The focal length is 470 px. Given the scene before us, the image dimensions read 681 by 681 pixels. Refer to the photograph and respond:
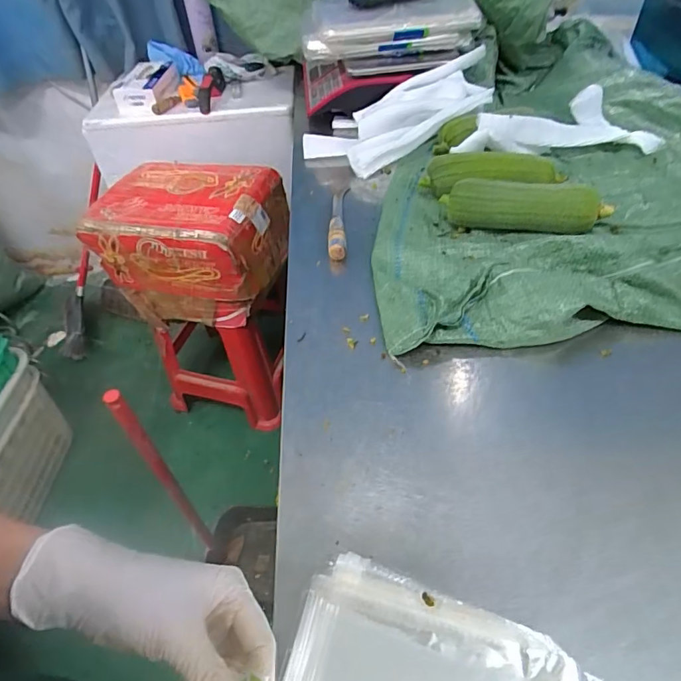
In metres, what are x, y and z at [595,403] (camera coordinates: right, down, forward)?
(0.262, 0.065, 0.487)

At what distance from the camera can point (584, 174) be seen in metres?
0.77

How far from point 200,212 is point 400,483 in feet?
2.72

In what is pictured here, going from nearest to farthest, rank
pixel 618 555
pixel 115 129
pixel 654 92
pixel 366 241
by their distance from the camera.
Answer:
1. pixel 618 555
2. pixel 366 241
3. pixel 654 92
4. pixel 115 129

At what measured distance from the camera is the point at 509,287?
1.785 feet

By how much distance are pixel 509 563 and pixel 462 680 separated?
9.5cm

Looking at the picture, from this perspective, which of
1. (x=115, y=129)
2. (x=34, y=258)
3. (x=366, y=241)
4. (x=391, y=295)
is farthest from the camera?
(x=34, y=258)

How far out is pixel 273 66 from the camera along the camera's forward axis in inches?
52.70

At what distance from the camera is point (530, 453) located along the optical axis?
0.45m

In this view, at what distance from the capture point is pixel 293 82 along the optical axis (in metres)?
1.33

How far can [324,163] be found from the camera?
886mm

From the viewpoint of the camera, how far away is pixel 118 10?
4.237 ft

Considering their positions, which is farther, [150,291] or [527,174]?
[150,291]

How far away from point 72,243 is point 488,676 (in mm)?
2134

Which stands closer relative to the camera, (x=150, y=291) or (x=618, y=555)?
(x=618, y=555)

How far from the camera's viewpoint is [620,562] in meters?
0.39

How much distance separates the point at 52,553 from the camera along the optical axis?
0.894ft

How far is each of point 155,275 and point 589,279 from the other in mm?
929

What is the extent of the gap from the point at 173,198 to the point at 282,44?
1.514 feet

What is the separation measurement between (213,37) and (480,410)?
1.41 meters

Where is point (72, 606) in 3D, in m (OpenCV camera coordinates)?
(-0.150, 0.149, 0.266)

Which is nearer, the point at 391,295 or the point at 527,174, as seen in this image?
the point at 391,295

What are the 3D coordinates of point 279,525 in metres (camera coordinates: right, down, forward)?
(-0.053, 0.161, 0.413)
